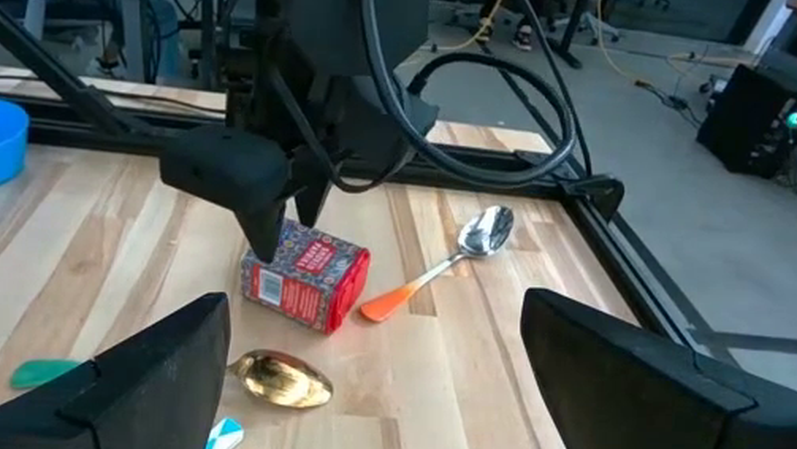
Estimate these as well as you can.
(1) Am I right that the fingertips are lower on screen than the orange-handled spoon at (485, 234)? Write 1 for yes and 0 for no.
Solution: 1.
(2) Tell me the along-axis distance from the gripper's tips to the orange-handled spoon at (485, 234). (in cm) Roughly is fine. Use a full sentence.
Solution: The forward offset of the orange-handled spoon at (485, 234) from the gripper's fingertips along the approach axis is 36 cm.
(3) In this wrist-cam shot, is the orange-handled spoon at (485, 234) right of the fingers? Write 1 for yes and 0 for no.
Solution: 1
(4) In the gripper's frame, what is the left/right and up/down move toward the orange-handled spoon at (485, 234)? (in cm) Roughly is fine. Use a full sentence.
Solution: The in-plane displacement from the gripper axis to the orange-handled spoon at (485, 234) amounts to 12 cm to the right and 12 cm down.
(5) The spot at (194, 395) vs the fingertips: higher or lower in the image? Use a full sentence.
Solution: In the image, the spot at (194, 395) appears lower than the fingertips.
